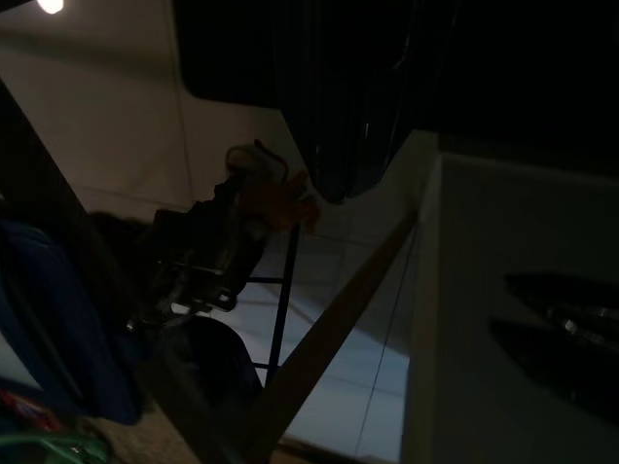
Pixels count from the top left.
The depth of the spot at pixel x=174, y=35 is 810 mm.
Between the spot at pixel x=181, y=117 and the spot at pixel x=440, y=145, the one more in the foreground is the spot at pixel x=440, y=145.
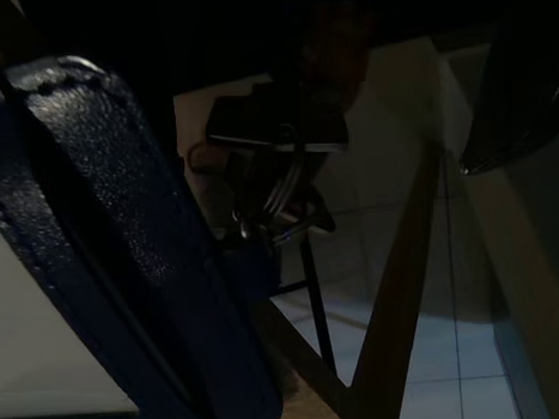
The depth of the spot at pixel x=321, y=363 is 128 mm.
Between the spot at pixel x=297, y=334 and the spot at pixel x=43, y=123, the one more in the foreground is the spot at pixel x=43, y=123.
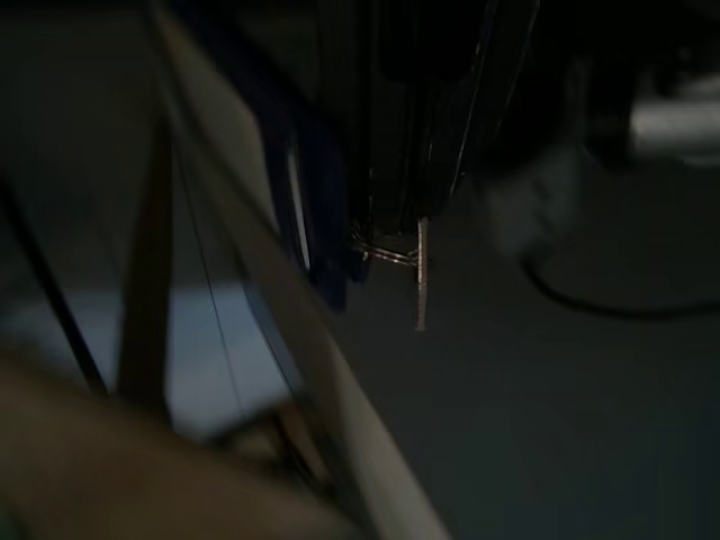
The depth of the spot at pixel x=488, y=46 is 60 mm.
